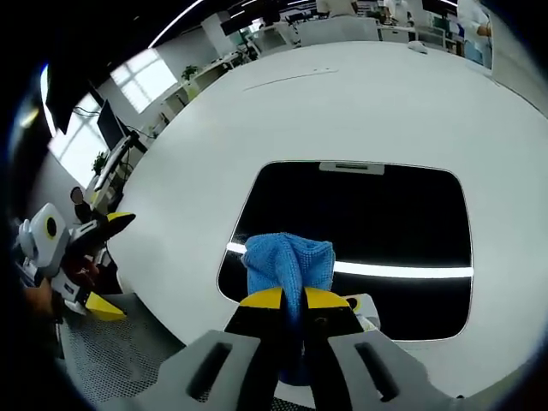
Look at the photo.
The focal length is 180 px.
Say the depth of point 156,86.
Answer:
Estimated at 124.1in.
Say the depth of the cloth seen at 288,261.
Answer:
Estimated at 4.4in.
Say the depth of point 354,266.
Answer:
Estimated at 5.0in.
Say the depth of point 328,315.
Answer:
Estimated at 2.9in.
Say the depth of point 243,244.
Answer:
Estimated at 6.8in.
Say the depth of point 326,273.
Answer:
Estimated at 4.6in.
